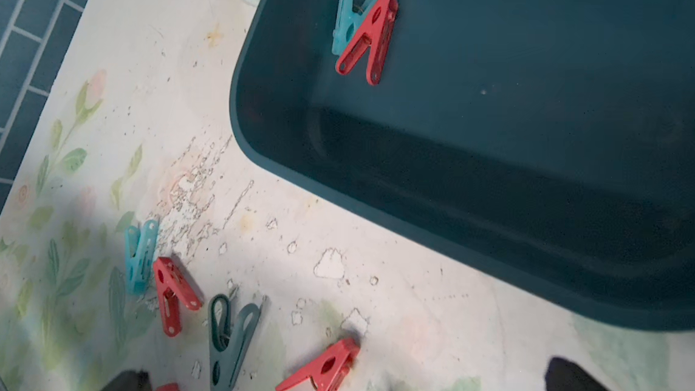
Input: Along the gripper's pointing direction, how far is the fingertip plane from the red clothespin seen at (325, 370)? Use a full sentence.
Output: Measured along the approach axis, the fingertips are short of the red clothespin seen at (325, 370) by 8.9 cm.
Input: how far forward must the claw go to be level with the orange clothespin seen at (171, 283)
Use a full sentence.
Output: Only counting the approach direction, the orange clothespin seen at (171, 283) is forward of the fingertip plane by 16.8 cm.
Input: Give the along-axis distance from the fingertip plane to the teal clothespin seen at (228, 342). Use a full sentence.
Output: The gripper's remaining advance to be level with the teal clothespin seen at (228, 342) is 11.8 cm.
